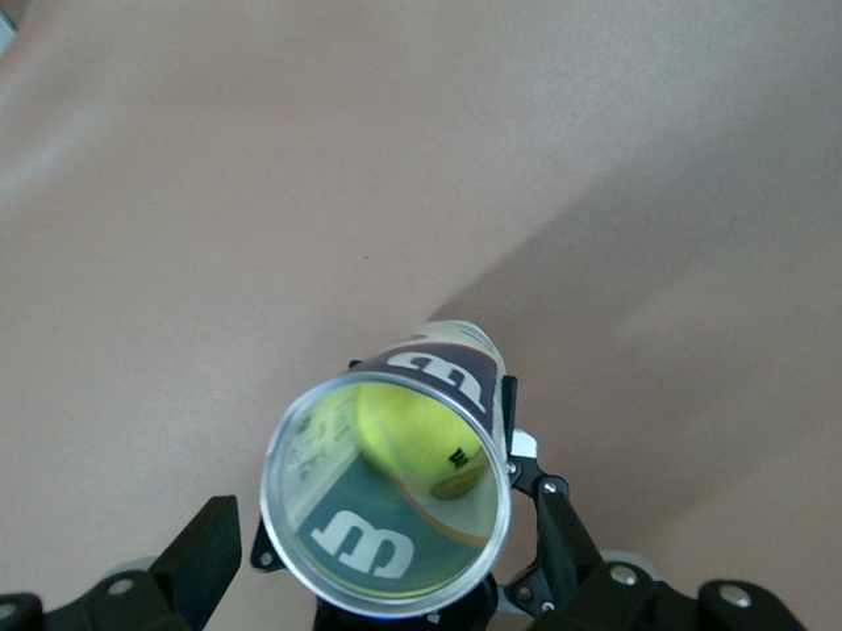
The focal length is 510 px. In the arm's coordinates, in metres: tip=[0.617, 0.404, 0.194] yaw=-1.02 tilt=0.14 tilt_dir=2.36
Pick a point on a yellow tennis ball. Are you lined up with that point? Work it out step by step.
Yellow tennis ball: pixel (413, 427)
Spot straight below the gripper: (414, 439)
Gap right in the picture ≈ 0.000 m
Gap up in the picture ≈ 0.006 m
Picture right, in the arm's axes = (cos(yaw), sin(yaw)) = (cos(-1.02), sin(-1.02)) = (0.523, -0.852)
Picture up, in the arm's axes = (-sin(yaw), cos(yaw)) = (0.852, 0.523)
Move = gap right × picture right + gap up × picture up = 0.000 × (0.523, -0.852) + 0.006 × (0.852, 0.523) = (0.005, 0.003) m
Goal = tip + move = (0.617, 0.404) + (0.005, 0.003) = (0.622, 0.407) m
Distance to move = √(0.005² + 0.003²) = 0.006 m
Lined up (within 0.02 m)? 0.006 < 0.02, so yes
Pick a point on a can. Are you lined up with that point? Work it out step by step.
Can: pixel (376, 546)
Spot straight below the gripper: (414, 439)
Gap right in the picture ≈ -0.008 m
Gap up in the picture ≈ -0.023 m
Picture right, in the arm's axes = (cos(yaw), sin(yaw)) = (cos(-1.02), sin(-1.02)) = (0.523, -0.852)
Picture up, in the arm's axes = (-sin(yaw), cos(yaw)) = (0.852, 0.523)
Move = gap right × picture right + gap up × picture up = -0.008 × (0.523, -0.852) + (-0.023) × (0.852, 0.523) = (-0.024, -0.005) m
Goal = tip + move = (0.617, 0.404) + (-0.024, -0.005) = (0.593, 0.399) m
Distance to move = √((-0.024)² + (-0.005)²) = 0.025 m
Lined up (within 0.02 m)? 0.025 ≥ 0.02, so no
